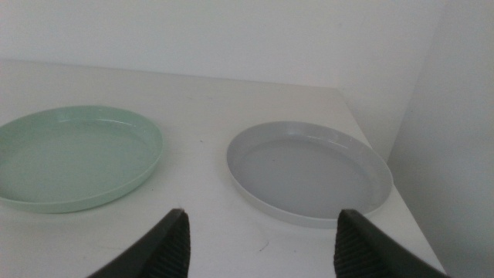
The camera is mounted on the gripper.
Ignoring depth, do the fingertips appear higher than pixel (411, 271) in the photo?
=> yes
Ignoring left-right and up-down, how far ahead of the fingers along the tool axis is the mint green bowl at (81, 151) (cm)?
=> 26.4 cm
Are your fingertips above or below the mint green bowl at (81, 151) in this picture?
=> below
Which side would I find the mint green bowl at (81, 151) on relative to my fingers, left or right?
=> left
